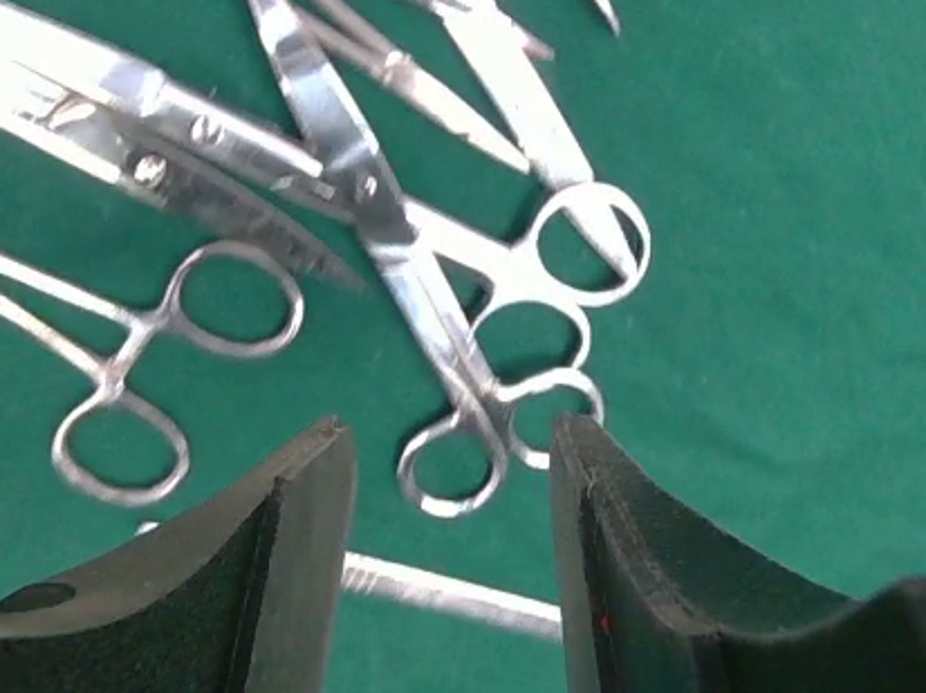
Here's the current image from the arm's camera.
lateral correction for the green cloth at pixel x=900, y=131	10.8cm to the right
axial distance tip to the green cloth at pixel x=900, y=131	9.1cm
